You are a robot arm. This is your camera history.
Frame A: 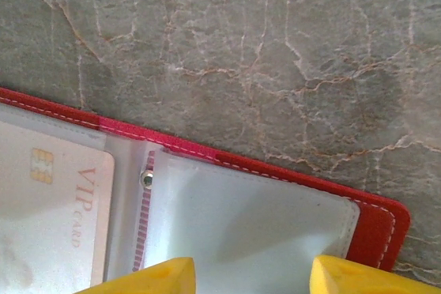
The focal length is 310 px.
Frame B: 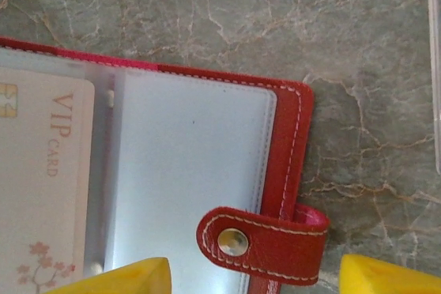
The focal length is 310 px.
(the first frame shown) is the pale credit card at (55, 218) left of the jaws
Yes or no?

Yes

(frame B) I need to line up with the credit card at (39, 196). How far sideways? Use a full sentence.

The side offset from the fingertips to the credit card at (39, 196) works out to 78mm left.

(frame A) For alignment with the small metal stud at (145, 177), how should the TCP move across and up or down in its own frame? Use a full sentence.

To point right at the small metal stud at (145, 177), I need to shift 36mm left and 20mm up.

